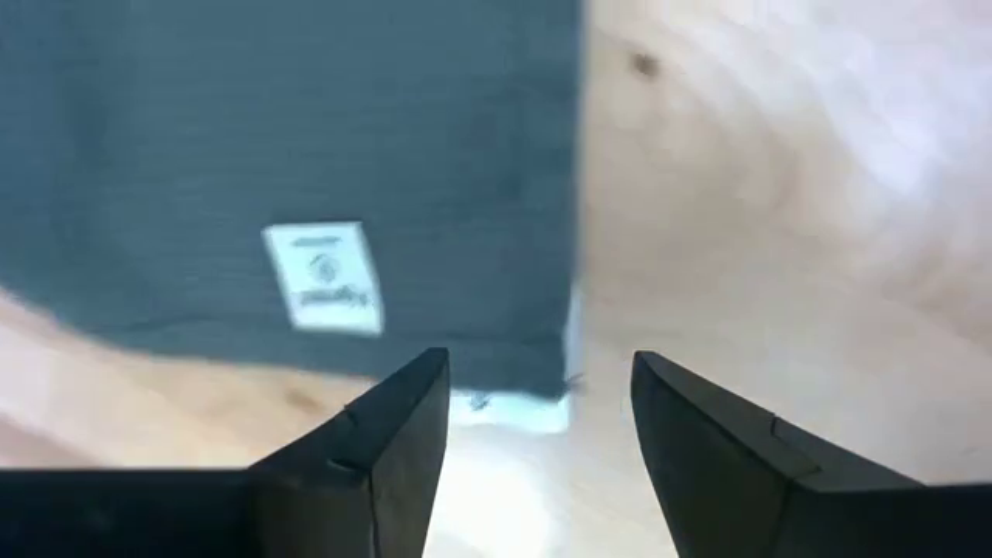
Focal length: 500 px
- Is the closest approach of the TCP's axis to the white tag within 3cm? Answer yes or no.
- No.
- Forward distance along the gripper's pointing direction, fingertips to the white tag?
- Still 2.7cm.
